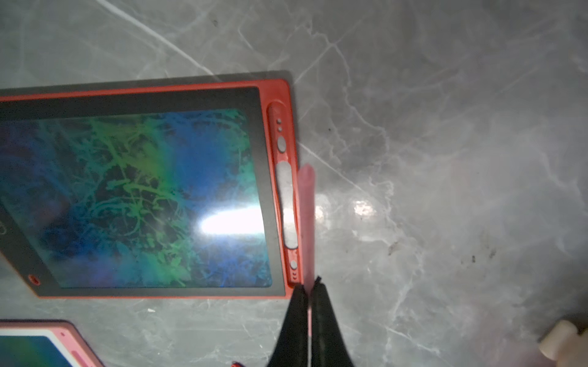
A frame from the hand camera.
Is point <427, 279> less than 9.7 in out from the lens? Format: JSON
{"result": true}

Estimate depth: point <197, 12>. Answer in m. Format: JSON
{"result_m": 0.096}

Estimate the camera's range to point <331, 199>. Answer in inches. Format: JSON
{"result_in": 5.1}

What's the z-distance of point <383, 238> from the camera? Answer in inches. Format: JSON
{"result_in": 5.5}

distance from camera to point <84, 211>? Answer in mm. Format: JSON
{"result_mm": 139}

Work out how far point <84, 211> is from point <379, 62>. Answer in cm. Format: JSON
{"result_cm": 20.2}

